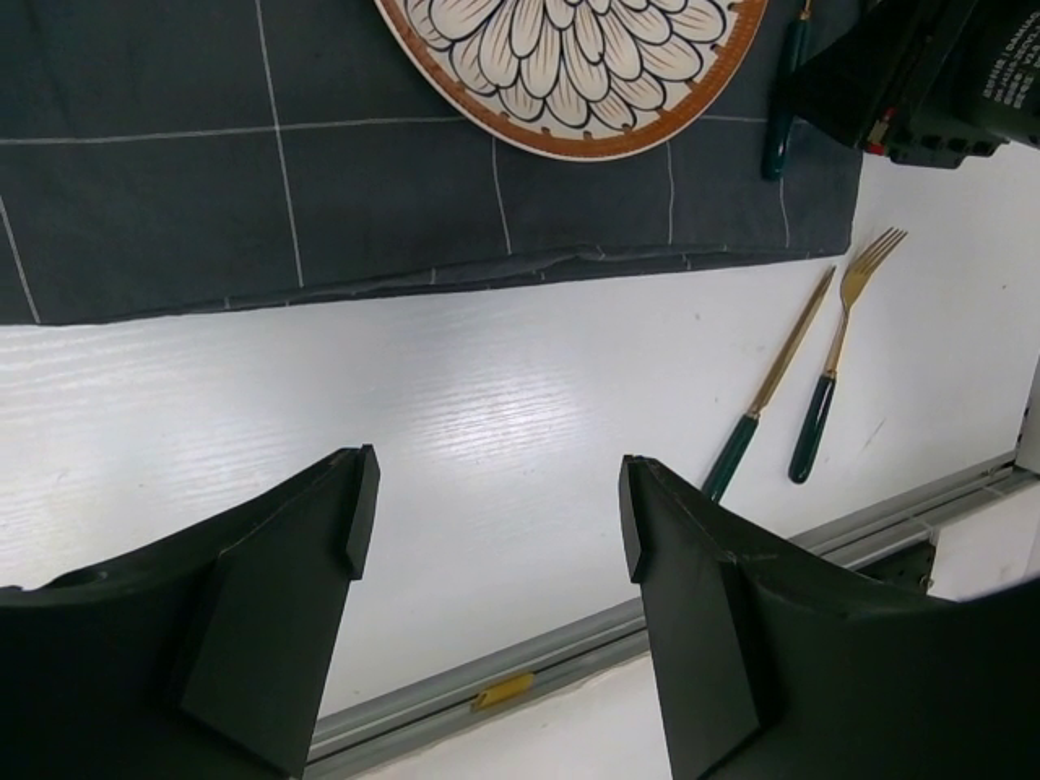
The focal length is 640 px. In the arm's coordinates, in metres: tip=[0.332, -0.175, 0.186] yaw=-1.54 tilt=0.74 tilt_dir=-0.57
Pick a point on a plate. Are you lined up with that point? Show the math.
Plate: at (572, 80)
Going straight down, the gripper lands at: (336, 334)
Gap right in the image ≈ 0.113 m
Gap up in the image ≈ 0.115 m
Image right, in the arm's axes = (cos(yaw), sin(yaw)) = (cos(-1.54), sin(-1.54)) = (0.031, -1.000)
Image up, in the arm's axes = (-sin(yaw), cos(yaw)) = (1.000, 0.031)
Move = gap right · image right + gap up · image up = 0.113 · (0.031, -1.000) + 0.115 · (1.000, 0.031) = (0.119, -0.109) m
Goal = tip + move = (0.332, -0.175) + (0.119, -0.109) = (0.451, -0.284) m
Length of the move = √(0.119² + (-0.109)²) = 0.161 m
Lined up (within 0.02 m)? 0.161 ≥ 0.02, so no
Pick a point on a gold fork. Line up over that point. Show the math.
Gold fork: at (862, 268)
Going straight down, the gripper lands at: (336, 334)
Gap right in the image ≈ 0.361 m
Gap up in the image ≈ 0.018 m
Image right, in the arm's axes = (cos(yaw), sin(yaw)) = (cos(-1.54), sin(-1.54)) = (0.031, -1.000)
Image up, in the arm's axes = (-sin(yaw), cos(yaw)) = (1.000, 0.031)
Move = gap right · image right + gap up · image up = 0.361 · (0.031, -1.000) + 0.018 · (1.000, 0.031) = (0.029, -0.360) m
Goal = tip + move = (0.332, -0.175) + (0.029, -0.360) = (0.361, -0.535) m
Length of the move = √(0.029² + (-0.360)²) = 0.361 m
Lined up to begin with (within 0.02 m)? 0.361 ≥ 0.02, so no
